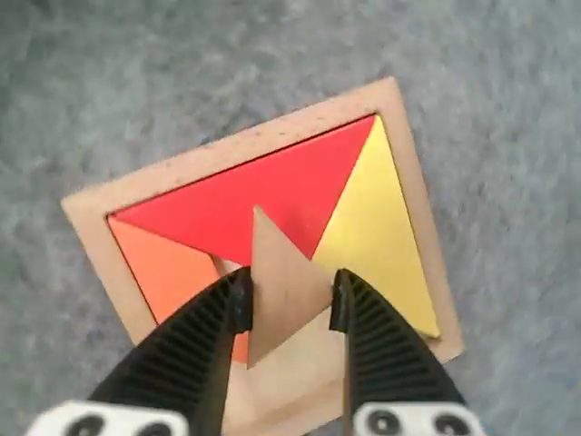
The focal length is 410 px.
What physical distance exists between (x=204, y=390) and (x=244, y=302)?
4.0cm

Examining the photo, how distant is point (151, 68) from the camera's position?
0.144 meters

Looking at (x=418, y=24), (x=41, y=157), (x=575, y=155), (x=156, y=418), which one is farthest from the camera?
(x=575, y=155)

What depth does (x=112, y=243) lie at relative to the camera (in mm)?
143

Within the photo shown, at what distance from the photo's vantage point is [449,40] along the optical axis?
0.174 meters

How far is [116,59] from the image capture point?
0.141 metres

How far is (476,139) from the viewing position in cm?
18.6

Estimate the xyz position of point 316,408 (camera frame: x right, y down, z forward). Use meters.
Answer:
(0.013, 0.083, 0.176)

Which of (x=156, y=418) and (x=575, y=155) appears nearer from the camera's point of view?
(x=156, y=418)

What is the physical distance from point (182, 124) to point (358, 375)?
106mm

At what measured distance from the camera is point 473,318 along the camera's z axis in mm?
203

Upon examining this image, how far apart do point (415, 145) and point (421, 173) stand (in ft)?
0.046

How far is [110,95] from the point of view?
5.60 inches

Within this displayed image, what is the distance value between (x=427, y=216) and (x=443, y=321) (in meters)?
0.049

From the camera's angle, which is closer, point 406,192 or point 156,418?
point 156,418

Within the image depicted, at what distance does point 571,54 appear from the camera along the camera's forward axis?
19.2 cm

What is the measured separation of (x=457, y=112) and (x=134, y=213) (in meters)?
0.140

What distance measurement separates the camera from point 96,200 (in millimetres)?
139

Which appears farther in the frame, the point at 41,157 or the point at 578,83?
the point at 578,83

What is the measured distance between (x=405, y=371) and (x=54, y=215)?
0.123 metres

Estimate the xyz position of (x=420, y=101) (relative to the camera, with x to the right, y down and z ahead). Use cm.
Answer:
(5.7, -4.8, 17.5)

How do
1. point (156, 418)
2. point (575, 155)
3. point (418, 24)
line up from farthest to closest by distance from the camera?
point (575, 155), point (418, 24), point (156, 418)

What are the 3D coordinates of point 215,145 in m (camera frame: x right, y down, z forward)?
(-0.025, -0.024, 0.147)
